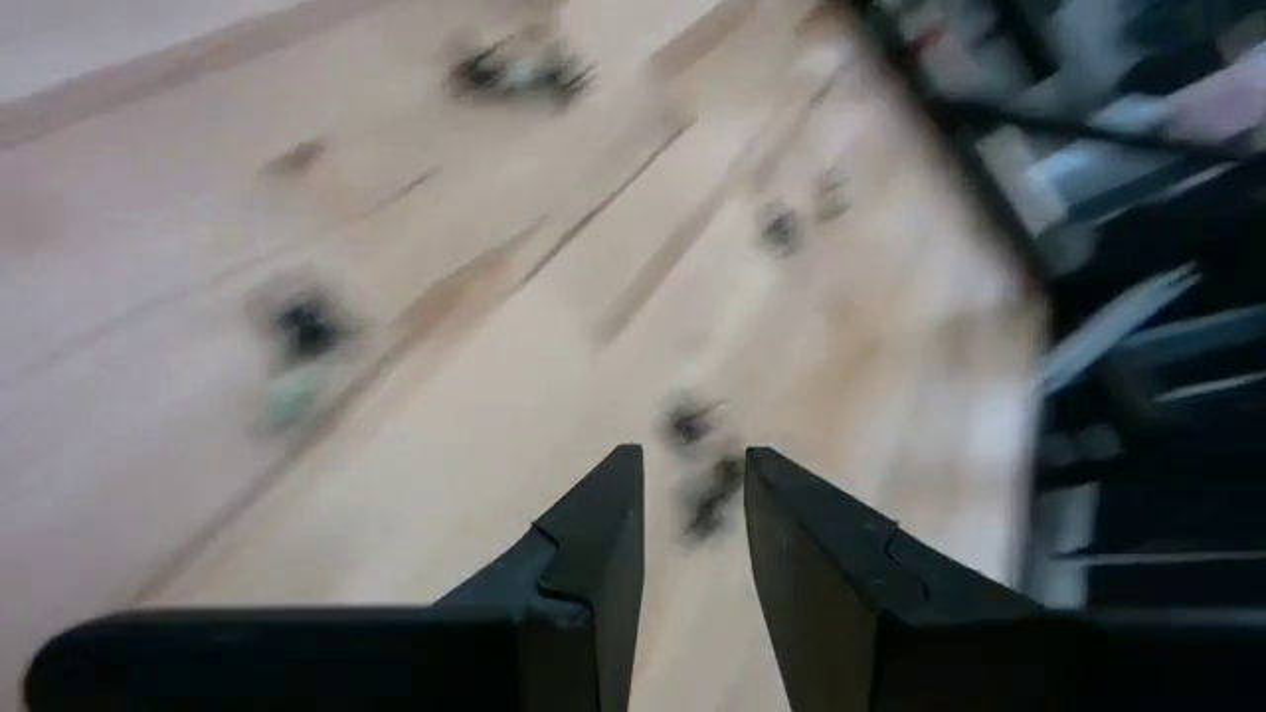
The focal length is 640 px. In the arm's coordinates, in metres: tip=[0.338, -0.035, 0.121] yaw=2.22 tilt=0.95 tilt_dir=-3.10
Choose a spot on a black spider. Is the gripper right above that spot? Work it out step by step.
Black spider: at (693, 424)
Spot straight below the gripper: (422, 541)
Offset right in the picture ~ 0.116 m
Offset up in the picture ~ 0.059 m
Picture right, in the arm's axes = (cos(yaw), sin(yaw)) = (cos(2.22), sin(2.22)) = (-0.605, 0.797)
Picture up, in the arm's axes = (-sin(yaw), cos(yaw)) = (-0.797, -0.605)
Move = offset right * picture right + offset up * picture up = 0.116 * (-0.605, 0.797) + 0.059 * (-0.797, -0.605) = (-0.117, 0.057) m
Target = tip + move = (0.338, -0.035) + (-0.117, 0.057) = (0.221, 0.022) m
Distance to move = sqrt((-0.117)**2 + 0.057**2) = 0.130 m
Lined up (within 0.02 m)? 0.130 >= 0.02, so no
